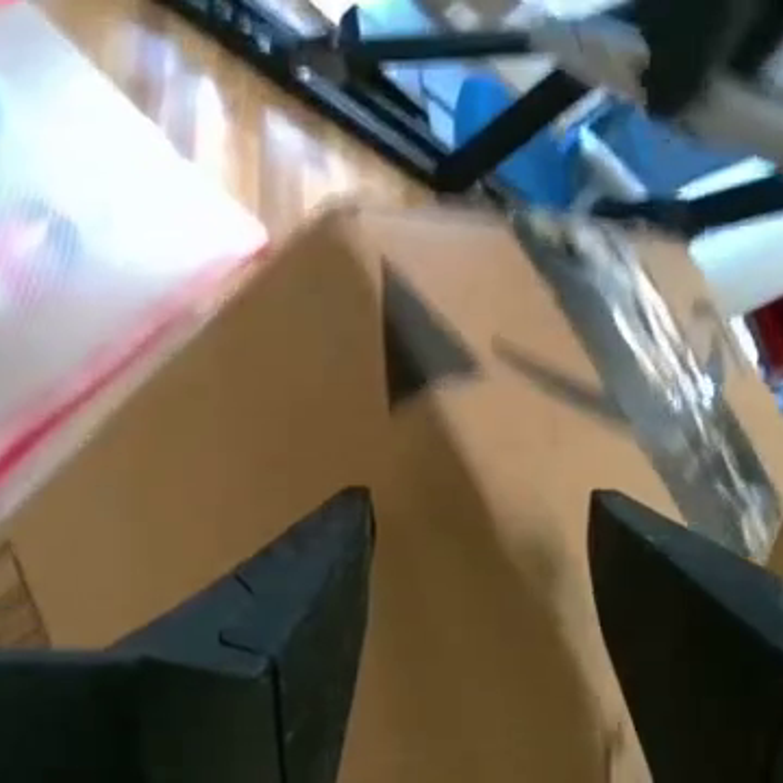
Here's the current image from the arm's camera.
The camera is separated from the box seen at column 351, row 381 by 0.12 metres.
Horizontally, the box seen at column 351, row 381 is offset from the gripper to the left.
